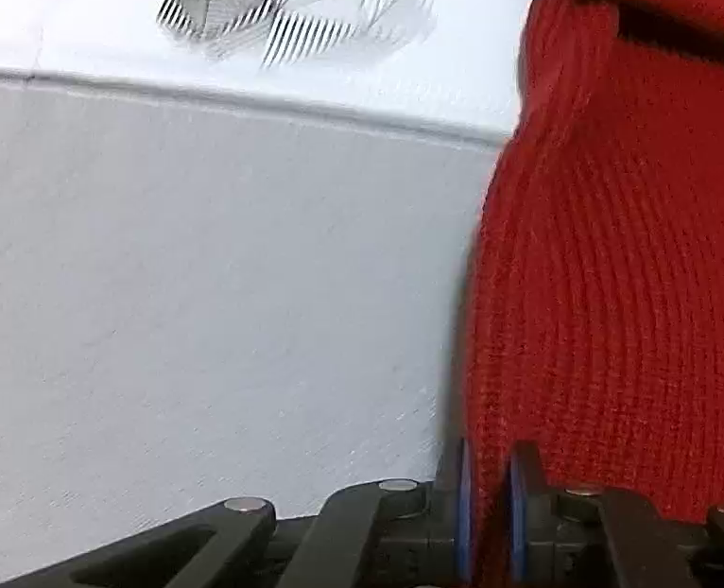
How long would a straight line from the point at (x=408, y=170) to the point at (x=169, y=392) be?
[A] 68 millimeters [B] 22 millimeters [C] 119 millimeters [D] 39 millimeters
[C]
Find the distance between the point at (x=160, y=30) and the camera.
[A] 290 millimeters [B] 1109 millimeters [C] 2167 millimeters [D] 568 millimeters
[A]
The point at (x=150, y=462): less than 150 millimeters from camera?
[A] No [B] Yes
[A]
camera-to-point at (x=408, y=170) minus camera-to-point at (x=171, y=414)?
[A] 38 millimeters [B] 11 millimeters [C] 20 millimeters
[A]
